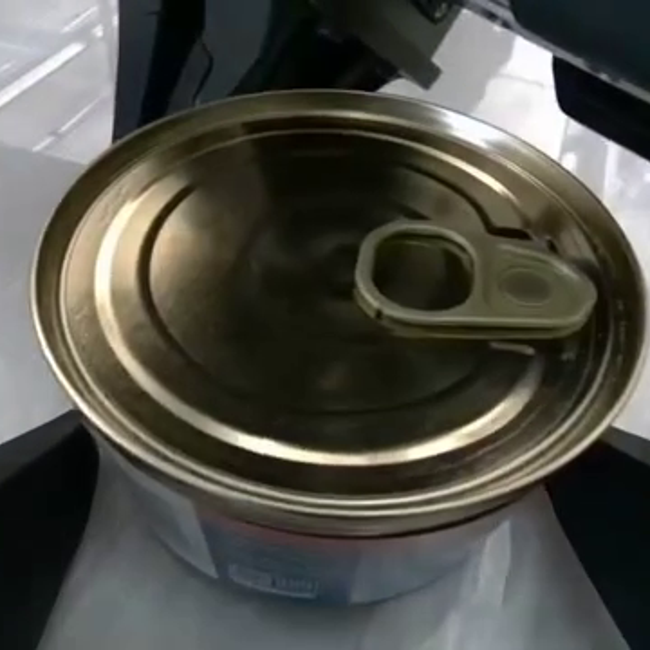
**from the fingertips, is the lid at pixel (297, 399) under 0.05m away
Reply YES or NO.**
YES

